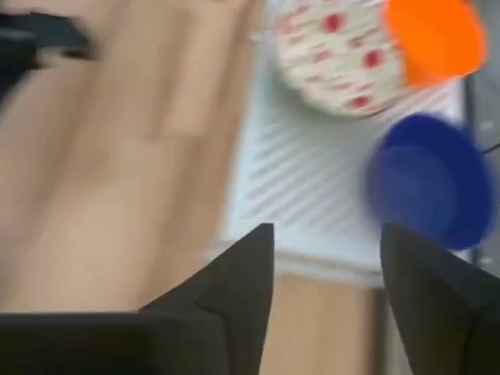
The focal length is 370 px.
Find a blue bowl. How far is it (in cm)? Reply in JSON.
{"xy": [430, 177], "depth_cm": 35.6}
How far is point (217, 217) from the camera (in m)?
0.428
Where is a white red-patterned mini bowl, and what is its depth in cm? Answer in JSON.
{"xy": [336, 55], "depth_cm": 34.4}
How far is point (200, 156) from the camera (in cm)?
44.1
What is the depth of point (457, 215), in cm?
34.5
